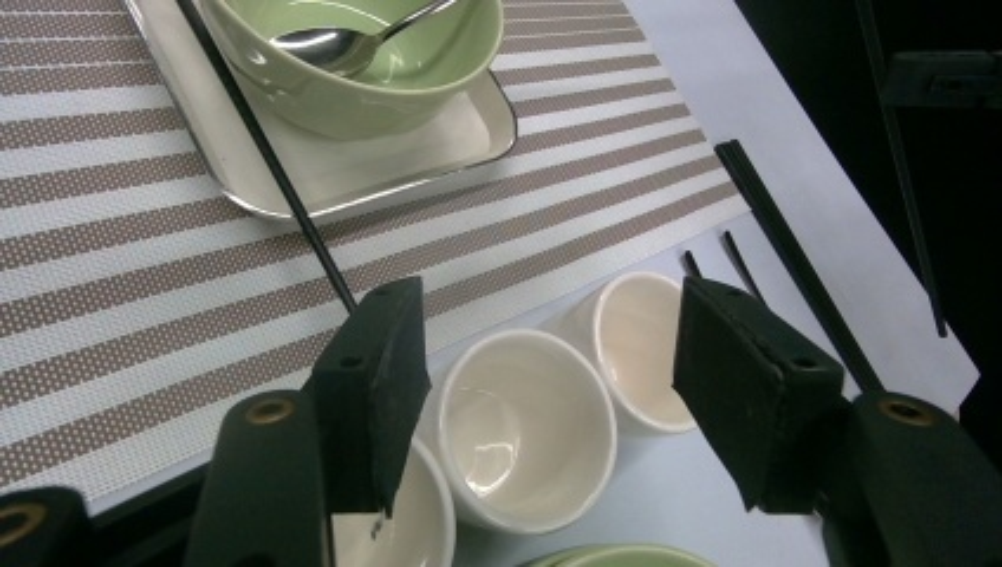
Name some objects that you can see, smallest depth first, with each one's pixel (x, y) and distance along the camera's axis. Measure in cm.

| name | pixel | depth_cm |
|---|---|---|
| striped placemat | [138, 303] | 18.4 |
| black chopstick | [310, 232] | 19.7 |
| white cup | [521, 428] | 22.1 |
| metal spoon | [329, 48] | 22.5 |
| white rectangular tray | [334, 180] | 23.0 |
| white cup | [627, 329] | 23.9 |
| green bowl | [414, 74] | 26.0 |
| black chopstick | [731, 246] | 34.1 |
| black chopstick | [733, 154] | 37.8 |

